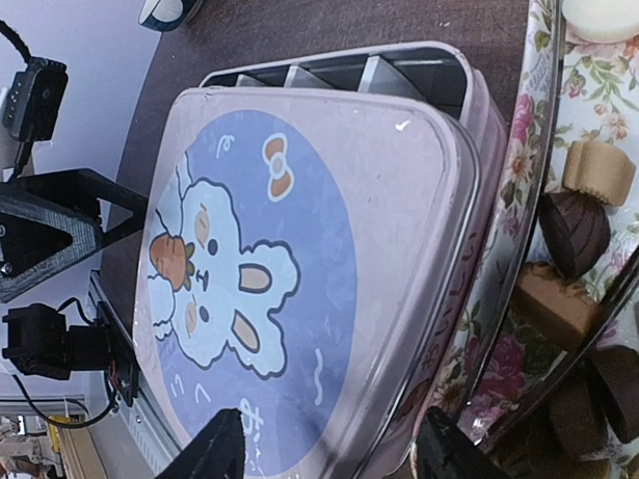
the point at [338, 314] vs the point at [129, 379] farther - The point at [129, 379]
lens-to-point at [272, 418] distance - 4.5 inches
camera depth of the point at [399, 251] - 3.4 inches
